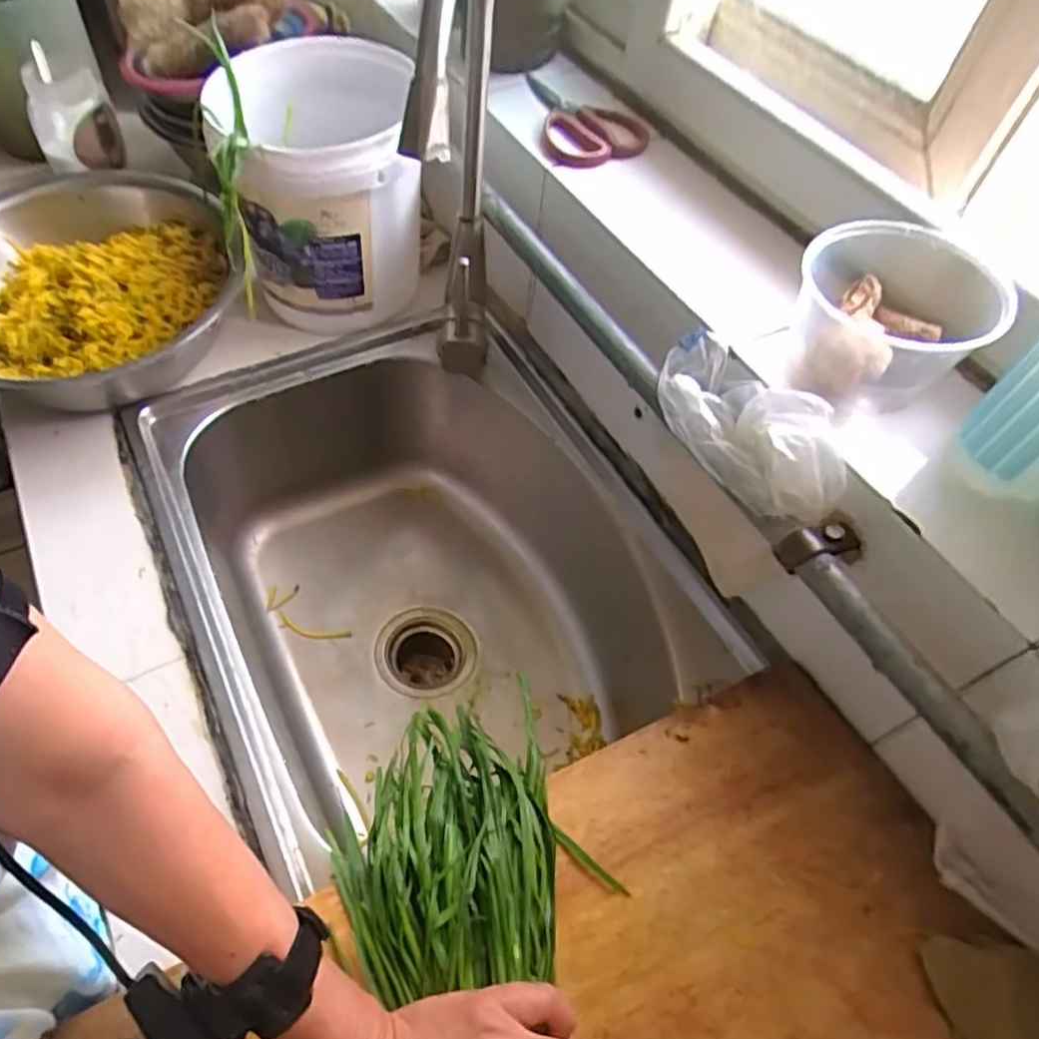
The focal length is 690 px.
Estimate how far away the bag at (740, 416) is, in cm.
44.6
